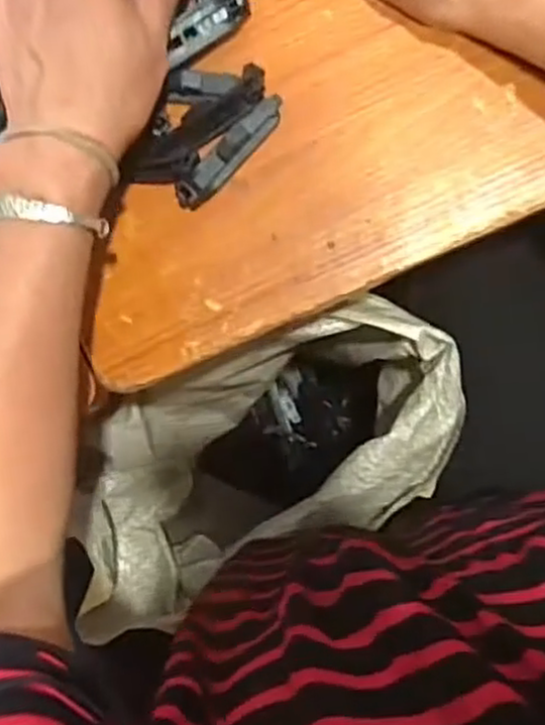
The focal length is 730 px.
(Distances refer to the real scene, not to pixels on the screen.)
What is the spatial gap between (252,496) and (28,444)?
43.0cm

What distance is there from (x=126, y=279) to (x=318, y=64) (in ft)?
0.531

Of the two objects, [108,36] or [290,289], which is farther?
[290,289]

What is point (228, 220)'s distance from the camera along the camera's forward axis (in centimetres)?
42.5

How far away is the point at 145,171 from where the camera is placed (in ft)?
1.371

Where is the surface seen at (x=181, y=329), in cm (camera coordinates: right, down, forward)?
(-5.4, -1.9, 43.1)

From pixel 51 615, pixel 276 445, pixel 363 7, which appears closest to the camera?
pixel 51 615

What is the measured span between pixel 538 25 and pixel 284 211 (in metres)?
0.154

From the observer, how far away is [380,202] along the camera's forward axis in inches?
16.31

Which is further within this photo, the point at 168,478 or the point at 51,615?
the point at 168,478

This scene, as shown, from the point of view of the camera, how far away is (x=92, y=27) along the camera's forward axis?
36.0 cm

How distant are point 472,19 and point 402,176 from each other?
0.268 ft

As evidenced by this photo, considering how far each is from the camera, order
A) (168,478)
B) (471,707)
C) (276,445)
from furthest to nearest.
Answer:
(276,445) → (168,478) → (471,707)

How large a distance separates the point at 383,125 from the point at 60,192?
0.588 ft

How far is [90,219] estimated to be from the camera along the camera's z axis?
14.23 inches

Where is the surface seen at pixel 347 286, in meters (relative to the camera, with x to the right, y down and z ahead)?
(0.043, -0.042, 0.419)

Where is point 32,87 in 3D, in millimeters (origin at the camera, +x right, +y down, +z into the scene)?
(-115, -131, 359)

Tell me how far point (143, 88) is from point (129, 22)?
30mm

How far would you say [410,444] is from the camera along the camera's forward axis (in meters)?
0.487

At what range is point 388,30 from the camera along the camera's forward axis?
411mm

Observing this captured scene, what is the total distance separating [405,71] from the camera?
410mm

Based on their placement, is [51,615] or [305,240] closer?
[51,615]

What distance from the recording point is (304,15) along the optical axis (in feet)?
1.366
